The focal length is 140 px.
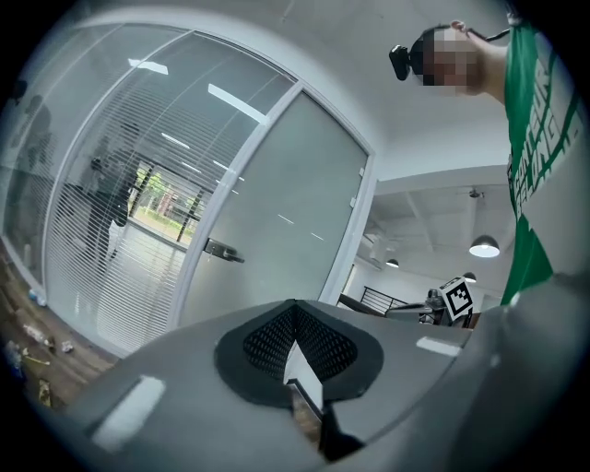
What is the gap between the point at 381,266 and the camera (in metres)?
5.974

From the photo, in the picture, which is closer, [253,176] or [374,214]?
[253,176]

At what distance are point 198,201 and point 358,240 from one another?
113.3cm

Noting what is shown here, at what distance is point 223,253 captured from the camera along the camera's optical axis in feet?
2.265

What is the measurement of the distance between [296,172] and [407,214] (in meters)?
4.080

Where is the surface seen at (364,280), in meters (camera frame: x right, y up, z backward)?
(3.460, -2.459, -6.346)

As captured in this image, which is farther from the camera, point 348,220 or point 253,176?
point 348,220

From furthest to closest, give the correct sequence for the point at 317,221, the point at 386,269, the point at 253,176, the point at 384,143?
1. the point at 386,269
2. the point at 384,143
3. the point at 317,221
4. the point at 253,176

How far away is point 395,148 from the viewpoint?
1.203 m

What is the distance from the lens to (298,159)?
0.850 meters

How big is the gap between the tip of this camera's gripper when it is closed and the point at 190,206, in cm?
72.4

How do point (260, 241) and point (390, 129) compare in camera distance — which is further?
point (390, 129)

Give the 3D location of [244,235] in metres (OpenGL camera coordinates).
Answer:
(-0.282, -0.020, -0.740)

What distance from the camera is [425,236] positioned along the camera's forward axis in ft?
12.105

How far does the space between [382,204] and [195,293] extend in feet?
14.085

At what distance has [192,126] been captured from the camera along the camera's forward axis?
1.703 ft

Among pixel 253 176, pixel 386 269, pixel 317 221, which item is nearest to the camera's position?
pixel 253 176

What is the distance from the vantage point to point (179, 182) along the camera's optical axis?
0.537 m

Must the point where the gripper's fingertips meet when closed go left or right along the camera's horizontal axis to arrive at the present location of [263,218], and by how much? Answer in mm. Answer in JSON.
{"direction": "left", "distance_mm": 195}

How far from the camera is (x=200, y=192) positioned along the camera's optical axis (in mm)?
593

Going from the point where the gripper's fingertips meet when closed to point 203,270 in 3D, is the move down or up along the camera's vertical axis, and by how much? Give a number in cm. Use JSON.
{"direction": "down", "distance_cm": 15.2}

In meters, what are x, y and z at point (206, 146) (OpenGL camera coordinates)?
(-0.459, 0.445, -0.577)

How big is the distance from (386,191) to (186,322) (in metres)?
1.991

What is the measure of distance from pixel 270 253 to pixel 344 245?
1.907 feet

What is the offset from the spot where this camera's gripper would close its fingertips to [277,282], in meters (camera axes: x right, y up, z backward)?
(-0.127, -0.268, -0.734)

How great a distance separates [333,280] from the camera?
100.7 centimetres

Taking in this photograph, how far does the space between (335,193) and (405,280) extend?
650.3cm
